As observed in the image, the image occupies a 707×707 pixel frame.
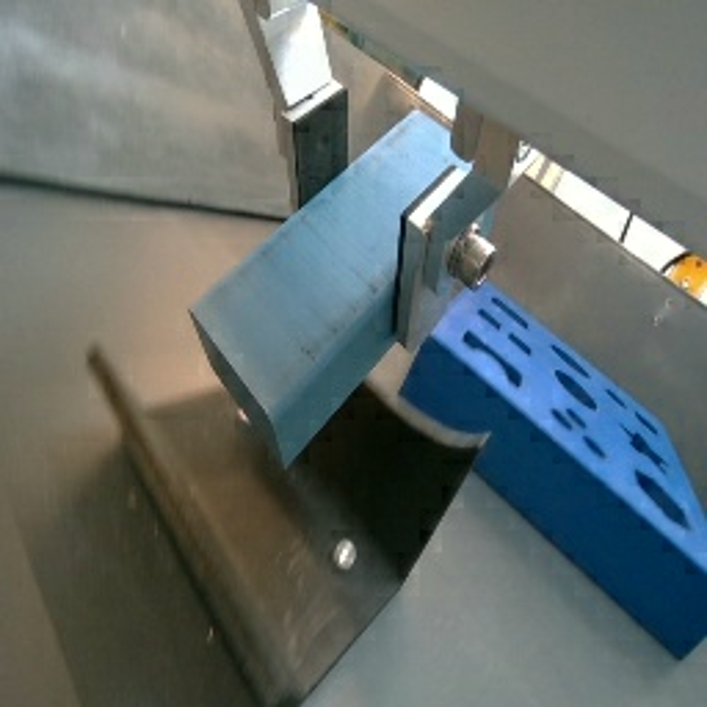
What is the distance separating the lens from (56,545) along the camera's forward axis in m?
0.15

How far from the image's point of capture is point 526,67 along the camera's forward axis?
0.07m

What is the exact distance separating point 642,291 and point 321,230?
1.725ft

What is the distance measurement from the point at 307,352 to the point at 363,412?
10.5 centimetres

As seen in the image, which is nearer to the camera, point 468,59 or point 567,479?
point 468,59

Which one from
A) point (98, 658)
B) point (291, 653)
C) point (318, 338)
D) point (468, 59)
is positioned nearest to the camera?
point (468, 59)

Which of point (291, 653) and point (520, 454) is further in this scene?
point (520, 454)

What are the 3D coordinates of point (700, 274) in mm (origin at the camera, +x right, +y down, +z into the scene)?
(435, -73, 524)

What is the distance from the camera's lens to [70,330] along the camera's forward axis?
22.2cm

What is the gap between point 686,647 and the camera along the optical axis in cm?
27.8

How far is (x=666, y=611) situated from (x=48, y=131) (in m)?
0.48

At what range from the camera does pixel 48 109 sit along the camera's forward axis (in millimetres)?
298

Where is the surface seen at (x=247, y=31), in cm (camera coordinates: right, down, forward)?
(-10.4, -25.6, 45.3)

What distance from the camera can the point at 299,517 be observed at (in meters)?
0.20

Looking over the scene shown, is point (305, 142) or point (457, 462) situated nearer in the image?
point (305, 142)

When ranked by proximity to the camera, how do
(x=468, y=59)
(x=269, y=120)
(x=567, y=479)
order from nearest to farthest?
(x=468, y=59), (x=567, y=479), (x=269, y=120)

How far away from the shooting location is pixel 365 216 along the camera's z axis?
13.1 cm

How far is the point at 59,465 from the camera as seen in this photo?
0.17 m

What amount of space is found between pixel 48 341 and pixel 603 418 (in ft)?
1.33

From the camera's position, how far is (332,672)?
169mm

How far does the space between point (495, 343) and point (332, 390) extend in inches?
10.85

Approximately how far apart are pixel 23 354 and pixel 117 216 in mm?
144

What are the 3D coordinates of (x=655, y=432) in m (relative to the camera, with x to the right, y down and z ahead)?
(0.312, 0.059, 0.428)
